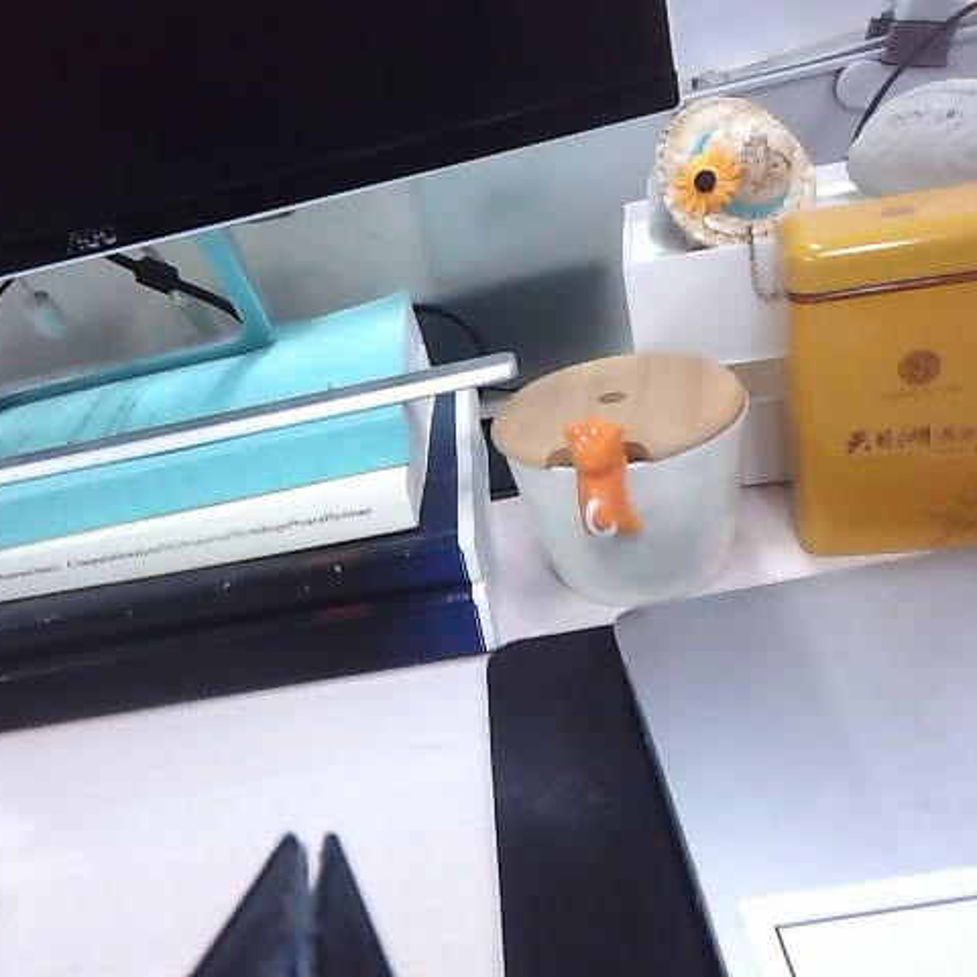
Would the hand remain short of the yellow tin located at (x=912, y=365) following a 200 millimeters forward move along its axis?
yes
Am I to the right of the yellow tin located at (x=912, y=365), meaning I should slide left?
no
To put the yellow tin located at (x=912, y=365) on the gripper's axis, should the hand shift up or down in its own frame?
down
